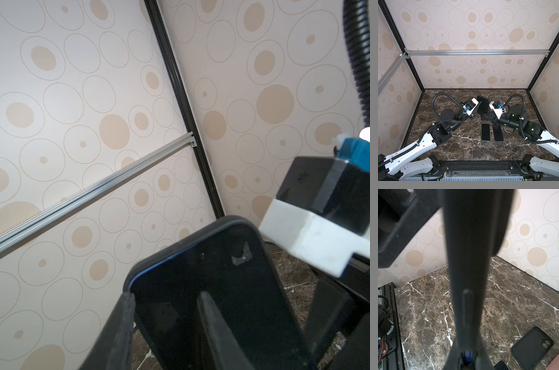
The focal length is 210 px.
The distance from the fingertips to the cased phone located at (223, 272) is 3.2 cm.
